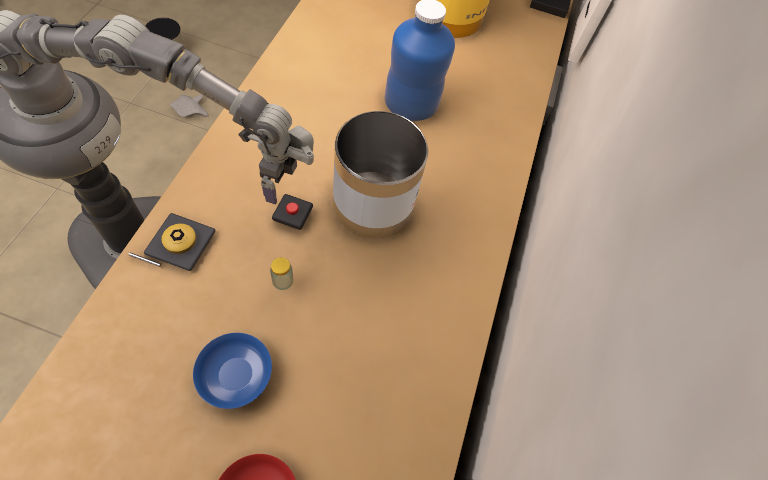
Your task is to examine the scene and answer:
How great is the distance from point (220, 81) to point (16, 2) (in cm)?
281.4

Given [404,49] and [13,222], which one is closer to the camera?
[404,49]

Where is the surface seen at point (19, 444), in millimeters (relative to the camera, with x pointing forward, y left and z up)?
(1124, 800, -449)

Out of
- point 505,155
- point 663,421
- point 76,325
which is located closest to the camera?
point 663,421

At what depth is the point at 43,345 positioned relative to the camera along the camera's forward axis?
205.2cm

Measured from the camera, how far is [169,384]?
121.9 centimetres

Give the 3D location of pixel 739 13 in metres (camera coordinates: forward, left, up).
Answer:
(0.695, -0.483, 0.307)

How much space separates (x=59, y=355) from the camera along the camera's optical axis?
4.017 ft

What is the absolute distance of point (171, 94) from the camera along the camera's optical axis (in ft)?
9.07

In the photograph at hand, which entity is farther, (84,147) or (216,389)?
(84,147)

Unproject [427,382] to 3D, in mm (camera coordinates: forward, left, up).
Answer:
(1287, -109, -358)

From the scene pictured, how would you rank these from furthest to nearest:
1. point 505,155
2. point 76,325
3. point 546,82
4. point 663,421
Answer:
point 546,82
point 505,155
point 76,325
point 663,421

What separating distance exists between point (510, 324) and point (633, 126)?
2.089 feet

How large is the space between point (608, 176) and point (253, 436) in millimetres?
958

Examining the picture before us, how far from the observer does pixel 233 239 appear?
142.6 centimetres

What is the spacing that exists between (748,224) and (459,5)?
154.8 centimetres

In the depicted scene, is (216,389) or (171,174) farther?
(171,174)

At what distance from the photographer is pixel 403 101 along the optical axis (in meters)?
1.64

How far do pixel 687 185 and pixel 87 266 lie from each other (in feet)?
6.61

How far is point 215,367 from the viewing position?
1.24 m

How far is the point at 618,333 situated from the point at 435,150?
1.05 metres

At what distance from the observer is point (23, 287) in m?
2.16

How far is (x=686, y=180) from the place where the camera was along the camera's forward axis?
2.219 ft
